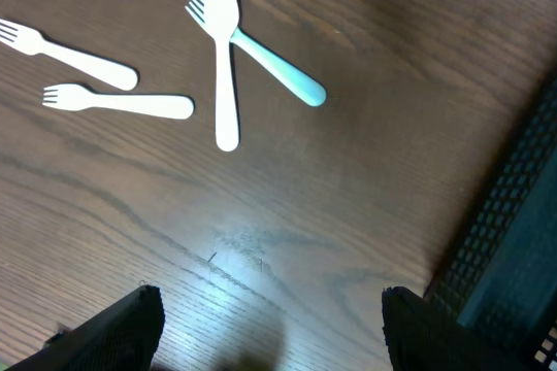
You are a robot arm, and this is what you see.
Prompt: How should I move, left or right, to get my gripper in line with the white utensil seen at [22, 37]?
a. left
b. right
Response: a

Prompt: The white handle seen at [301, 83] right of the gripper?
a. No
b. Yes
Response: b

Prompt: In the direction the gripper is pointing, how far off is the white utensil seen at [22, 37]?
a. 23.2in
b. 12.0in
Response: b

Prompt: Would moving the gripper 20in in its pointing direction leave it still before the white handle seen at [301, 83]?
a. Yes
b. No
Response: b

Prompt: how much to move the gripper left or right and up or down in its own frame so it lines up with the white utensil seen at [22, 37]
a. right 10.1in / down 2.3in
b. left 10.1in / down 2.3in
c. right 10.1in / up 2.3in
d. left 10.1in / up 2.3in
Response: d

